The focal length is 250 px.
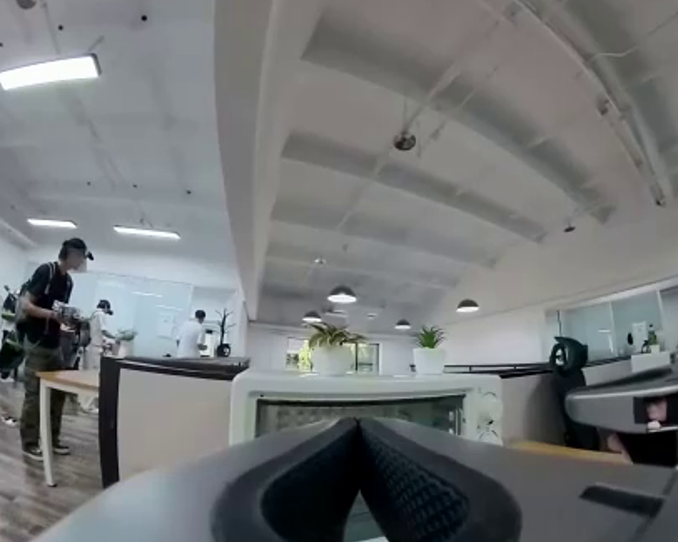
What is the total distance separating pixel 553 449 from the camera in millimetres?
491

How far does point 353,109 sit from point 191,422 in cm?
301.7

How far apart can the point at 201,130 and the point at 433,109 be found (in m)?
2.66

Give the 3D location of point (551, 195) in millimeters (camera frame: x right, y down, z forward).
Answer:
(3445, -1323, 3292)

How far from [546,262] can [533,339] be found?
165.5 centimetres

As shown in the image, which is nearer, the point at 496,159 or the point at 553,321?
the point at 496,159

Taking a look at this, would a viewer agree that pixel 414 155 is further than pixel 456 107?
Yes

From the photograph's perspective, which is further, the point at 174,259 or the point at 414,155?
the point at 174,259

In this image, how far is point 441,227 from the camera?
4.50m

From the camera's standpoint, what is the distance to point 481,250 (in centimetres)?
514.6

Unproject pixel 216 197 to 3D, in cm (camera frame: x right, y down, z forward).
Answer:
(-197.3, -120.6, 384.0)

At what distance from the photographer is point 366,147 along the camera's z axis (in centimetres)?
307.6

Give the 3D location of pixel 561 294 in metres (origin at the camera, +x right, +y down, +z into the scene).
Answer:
(4.410, 0.370, 3.930)

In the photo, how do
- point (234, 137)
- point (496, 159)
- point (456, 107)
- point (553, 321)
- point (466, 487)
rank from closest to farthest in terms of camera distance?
point (466, 487), point (234, 137), point (456, 107), point (496, 159), point (553, 321)

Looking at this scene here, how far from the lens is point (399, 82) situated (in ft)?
7.05

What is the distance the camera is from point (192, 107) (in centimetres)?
239.7

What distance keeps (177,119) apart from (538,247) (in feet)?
21.26

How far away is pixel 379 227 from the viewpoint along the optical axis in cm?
461.3

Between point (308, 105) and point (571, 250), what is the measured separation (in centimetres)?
517.7

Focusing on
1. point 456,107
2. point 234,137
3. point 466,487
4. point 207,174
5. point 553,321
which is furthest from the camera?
point 553,321

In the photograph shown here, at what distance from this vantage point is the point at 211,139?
111.89 inches

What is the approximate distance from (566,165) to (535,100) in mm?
1345

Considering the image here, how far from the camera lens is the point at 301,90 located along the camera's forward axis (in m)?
2.36
